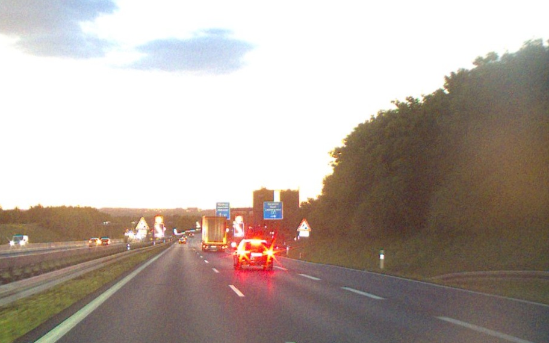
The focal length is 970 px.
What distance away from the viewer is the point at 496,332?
16.5 metres

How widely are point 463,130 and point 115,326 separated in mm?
53307

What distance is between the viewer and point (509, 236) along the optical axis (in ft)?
147

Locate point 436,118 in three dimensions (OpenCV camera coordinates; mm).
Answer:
(11273, -3495, 69242)

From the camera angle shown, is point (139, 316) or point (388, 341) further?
point (139, 316)

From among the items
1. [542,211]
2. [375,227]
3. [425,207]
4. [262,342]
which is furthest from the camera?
[375,227]

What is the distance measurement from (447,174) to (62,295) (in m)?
40.4

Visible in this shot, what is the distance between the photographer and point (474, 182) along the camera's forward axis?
172 feet

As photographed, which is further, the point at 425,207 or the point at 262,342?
the point at 425,207

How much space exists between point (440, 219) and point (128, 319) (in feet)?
129

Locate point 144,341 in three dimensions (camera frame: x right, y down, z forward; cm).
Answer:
(-193, 240, 1419)

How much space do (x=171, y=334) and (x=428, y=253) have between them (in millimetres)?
39862

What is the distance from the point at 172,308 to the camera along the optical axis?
20850 mm

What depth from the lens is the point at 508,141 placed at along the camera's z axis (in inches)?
2020

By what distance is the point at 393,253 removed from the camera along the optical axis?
60853 millimetres

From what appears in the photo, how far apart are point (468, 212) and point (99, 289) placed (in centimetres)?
2699

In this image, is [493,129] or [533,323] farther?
[493,129]

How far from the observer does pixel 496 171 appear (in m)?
50.0

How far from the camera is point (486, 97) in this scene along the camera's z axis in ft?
201

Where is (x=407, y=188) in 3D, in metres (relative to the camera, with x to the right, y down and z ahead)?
(8.83, 1.07, 65.48)

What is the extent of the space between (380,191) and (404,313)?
55.8 m

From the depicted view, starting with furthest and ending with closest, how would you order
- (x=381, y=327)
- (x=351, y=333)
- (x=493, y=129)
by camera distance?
(x=493, y=129)
(x=381, y=327)
(x=351, y=333)

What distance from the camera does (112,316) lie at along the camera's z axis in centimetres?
1887
